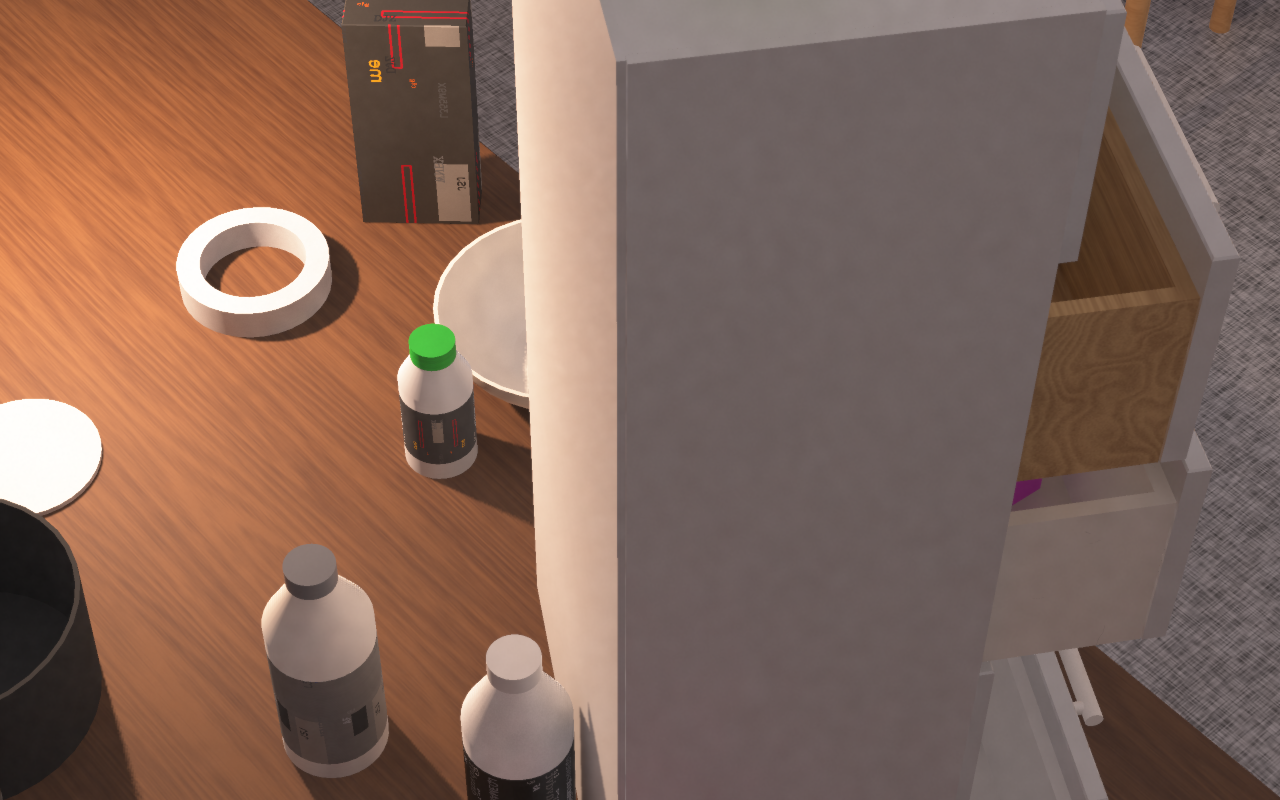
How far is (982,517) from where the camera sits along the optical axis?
1046 mm

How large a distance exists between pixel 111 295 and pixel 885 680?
785 mm

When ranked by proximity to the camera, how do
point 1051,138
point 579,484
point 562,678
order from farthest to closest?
point 562,678 → point 579,484 → point 1051,138

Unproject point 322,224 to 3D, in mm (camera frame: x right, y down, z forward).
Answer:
(-235, -130, 1750)

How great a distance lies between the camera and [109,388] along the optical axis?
1.64 meters

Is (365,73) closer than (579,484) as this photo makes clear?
No

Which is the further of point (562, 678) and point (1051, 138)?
point (562, 678)

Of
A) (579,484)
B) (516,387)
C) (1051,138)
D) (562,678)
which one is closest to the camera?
(1051,138)

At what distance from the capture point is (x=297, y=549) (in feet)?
4.37

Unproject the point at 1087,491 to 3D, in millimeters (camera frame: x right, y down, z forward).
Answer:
(224, 46, 1185)

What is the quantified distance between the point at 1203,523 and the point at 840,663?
62.73 inches

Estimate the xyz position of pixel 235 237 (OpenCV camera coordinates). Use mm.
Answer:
(-294, -118, 1721)

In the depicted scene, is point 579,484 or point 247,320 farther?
point 247,320

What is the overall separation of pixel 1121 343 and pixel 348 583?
536mm

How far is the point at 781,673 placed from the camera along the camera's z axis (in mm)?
1107

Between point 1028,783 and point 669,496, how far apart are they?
443mm

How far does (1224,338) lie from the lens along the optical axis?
280.3cm

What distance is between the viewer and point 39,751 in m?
1.41

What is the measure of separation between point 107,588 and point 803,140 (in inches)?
31.68

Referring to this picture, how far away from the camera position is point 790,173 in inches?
34.27

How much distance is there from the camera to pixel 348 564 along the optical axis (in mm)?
1537

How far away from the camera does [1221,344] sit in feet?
9.18

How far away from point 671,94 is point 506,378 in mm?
820
